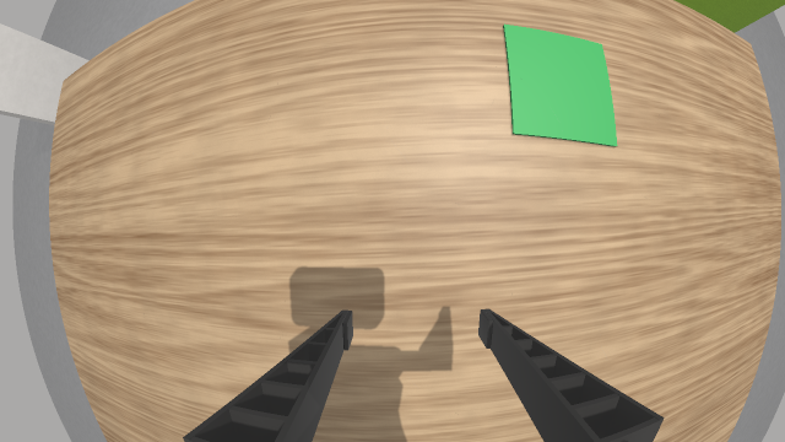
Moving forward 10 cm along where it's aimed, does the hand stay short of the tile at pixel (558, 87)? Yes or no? no
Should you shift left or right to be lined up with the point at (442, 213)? Should be right.
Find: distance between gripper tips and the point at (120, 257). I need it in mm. Distance is 324 mm.
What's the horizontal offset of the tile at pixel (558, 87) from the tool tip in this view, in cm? Just about 11.9 cm right.
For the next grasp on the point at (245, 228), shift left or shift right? Left, that's it.
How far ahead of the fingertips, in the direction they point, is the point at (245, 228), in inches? 2.9 in ahead.
